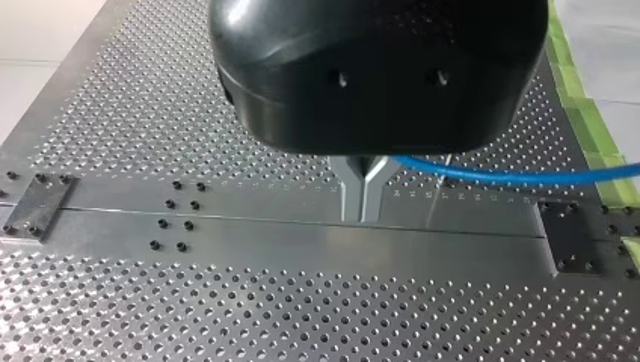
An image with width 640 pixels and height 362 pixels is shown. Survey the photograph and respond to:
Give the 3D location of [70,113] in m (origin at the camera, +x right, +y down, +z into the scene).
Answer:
(-0.367, -0.117, 0.664)

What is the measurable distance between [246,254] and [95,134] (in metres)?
0.298

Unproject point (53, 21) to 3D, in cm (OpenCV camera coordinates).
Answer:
(-48.9, -31.2, 82.6)

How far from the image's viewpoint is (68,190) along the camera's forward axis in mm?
570

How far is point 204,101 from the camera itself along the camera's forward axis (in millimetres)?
686

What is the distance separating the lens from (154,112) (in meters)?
0.669

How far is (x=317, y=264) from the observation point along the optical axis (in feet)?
1.669

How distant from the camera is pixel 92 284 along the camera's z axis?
19.29 inches

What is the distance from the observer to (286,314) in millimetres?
473

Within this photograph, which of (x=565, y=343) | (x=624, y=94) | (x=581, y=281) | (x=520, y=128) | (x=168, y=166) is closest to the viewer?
(x=565, y=343)

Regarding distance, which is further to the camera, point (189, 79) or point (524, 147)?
point (189, 79)

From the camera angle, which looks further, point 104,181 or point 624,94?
point 624,94

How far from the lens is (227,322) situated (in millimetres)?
465

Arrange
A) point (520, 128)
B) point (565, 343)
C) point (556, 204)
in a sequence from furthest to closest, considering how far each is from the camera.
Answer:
point (520, 128) → point (556, 204) → point (565, 343)

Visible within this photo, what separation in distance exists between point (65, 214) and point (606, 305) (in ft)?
2.011

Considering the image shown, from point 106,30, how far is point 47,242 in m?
0.445

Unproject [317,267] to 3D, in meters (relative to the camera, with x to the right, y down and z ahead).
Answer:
(-0.008, 0.080, 0.507)

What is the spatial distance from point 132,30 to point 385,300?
65.0 centimetres

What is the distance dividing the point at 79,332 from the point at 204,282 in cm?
12.7

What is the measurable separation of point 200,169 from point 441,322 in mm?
350

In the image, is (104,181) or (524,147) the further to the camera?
(524,147)

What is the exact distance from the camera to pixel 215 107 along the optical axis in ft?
2.223

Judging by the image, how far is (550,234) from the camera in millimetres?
536
